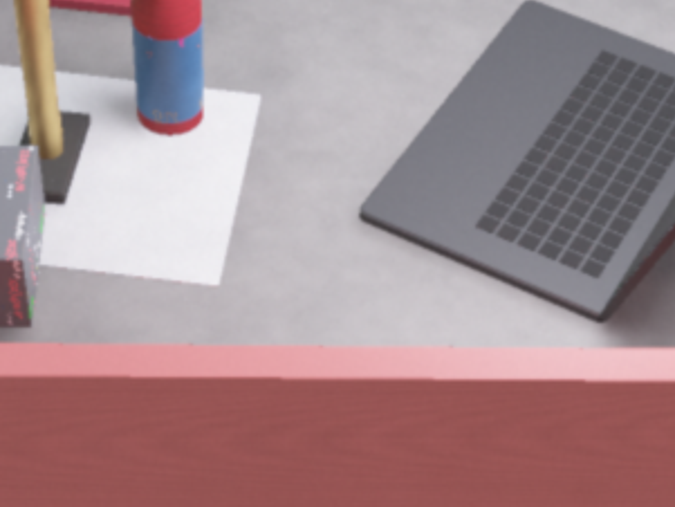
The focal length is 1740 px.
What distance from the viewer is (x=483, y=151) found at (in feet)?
4.911

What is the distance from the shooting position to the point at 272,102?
1.546 metres

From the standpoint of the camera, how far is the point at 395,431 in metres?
0.871

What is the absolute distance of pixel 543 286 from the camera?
139.2cm

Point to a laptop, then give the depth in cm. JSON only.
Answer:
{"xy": [581, 151], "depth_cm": 150.1}

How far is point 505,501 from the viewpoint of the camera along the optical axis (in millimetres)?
917

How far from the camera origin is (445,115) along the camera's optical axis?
5.007ft

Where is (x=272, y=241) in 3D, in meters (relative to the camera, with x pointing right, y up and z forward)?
(-0.053, 0.010, 1.430)

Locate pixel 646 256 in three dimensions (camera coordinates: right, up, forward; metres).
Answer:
(0.233, -0.002, 1.311)

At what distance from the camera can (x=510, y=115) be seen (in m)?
1.530

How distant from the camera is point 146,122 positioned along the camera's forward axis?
4.939ft
